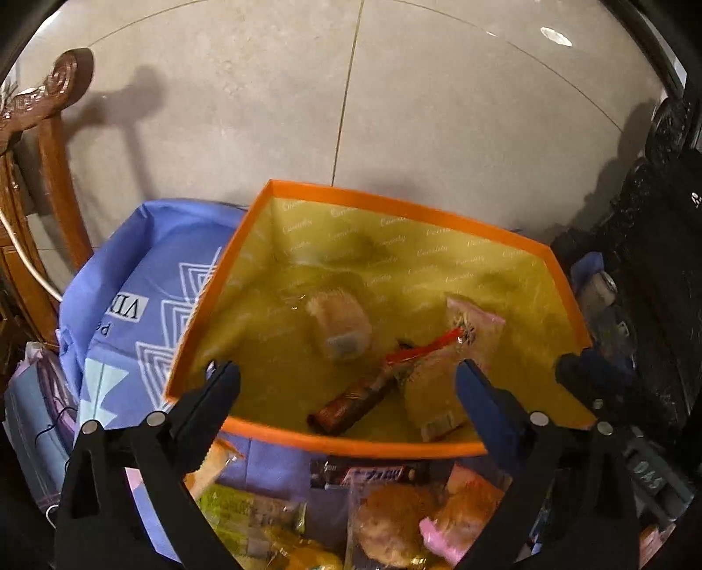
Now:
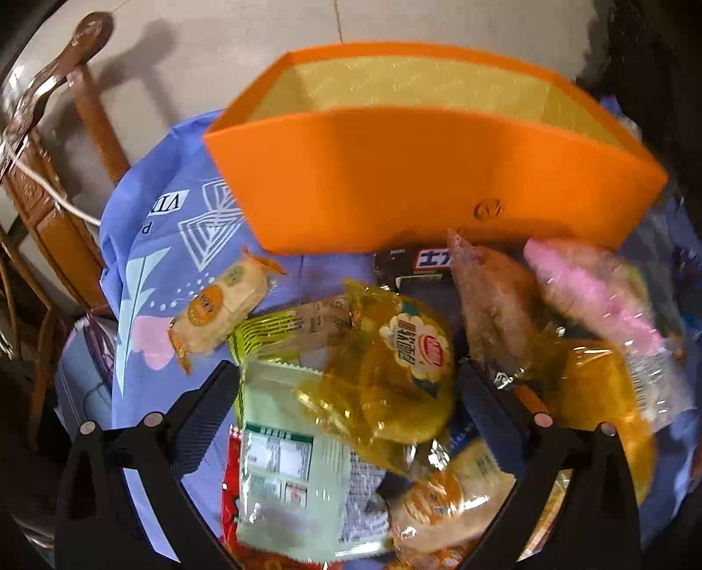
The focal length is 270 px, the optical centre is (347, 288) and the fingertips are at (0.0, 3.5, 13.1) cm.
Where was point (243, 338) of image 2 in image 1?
[207, 503]
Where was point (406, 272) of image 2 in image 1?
[334, 482]
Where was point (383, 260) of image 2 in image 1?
[317, 468]
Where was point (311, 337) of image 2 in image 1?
[259, 530]
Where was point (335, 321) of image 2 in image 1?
[281, 523]
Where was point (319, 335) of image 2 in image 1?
[266, 531]
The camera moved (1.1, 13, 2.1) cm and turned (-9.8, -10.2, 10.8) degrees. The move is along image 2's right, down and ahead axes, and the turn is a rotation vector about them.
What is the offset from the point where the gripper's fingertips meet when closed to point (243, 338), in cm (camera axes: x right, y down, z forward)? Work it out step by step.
In image 1: (207, 503)
Lens distortion: too large to triangulate
Depth ≈ 16.6 cm
Right of the camera ≈ -6.8 cm
Down from the camera ≈ 3.2 cm
Offset = (right, down, depth) − fingertips = (-6.8, 3.2, 16.6) − (0.0, 3.5, 13.1) = (-6.8, -0.3, 3.5) cm
Is that point where the fingertips would close? no
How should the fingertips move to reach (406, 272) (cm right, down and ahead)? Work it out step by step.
In image 1: (334, 482)
Lens distortion: too large to triangulate
Depth ≈ 17.5 cm
Right of the camera = (x − centre x) × depth ÷ focal length = (406 − 347) × 17.5 ÷ 270 = 3.8 cm
Down from the camera = (y − centre y) × depth ÷ focal length = (272 − 288) × 17.5 ÷ 270 = -1.0 cm
Offset = (right, down, depth) − fingertips = (3.8, -1.0, 17.5) − (0.0, 3.5, 13.1) = (3.8, -4.5, 4.4) cm
Is that point where the fingertips would close? no
